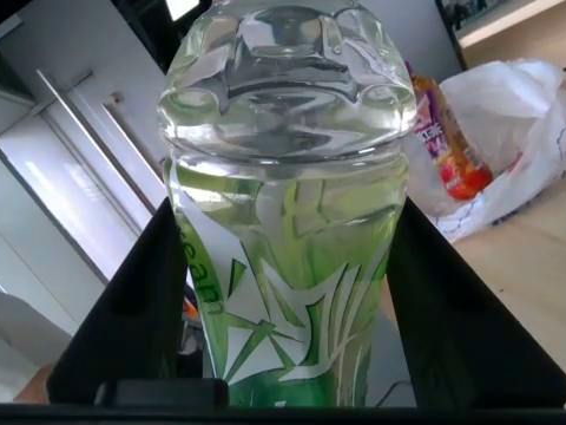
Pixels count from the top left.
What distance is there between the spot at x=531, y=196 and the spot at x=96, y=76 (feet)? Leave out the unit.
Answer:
9
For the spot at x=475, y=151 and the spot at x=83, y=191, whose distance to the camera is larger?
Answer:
spot at x=83, y=191
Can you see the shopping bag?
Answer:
Yep.
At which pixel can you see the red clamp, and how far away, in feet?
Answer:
Not in view.
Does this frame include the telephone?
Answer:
Nope.
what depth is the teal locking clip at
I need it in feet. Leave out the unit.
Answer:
Can't see any teal locking clip.
